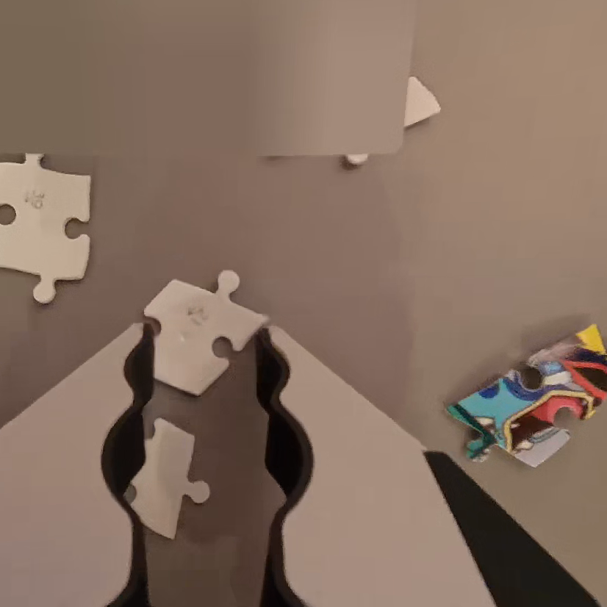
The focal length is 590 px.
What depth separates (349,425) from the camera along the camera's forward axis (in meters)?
0.100

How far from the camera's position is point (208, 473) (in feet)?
0.498

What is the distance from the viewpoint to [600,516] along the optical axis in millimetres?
159

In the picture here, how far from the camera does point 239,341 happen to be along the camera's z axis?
0.155 metres

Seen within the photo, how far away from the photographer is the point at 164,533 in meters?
0.147

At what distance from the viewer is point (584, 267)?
16.4 cm

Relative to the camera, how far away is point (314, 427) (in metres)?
0.099

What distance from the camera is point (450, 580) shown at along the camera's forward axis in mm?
73

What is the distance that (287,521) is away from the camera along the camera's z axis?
7.8 centimetres
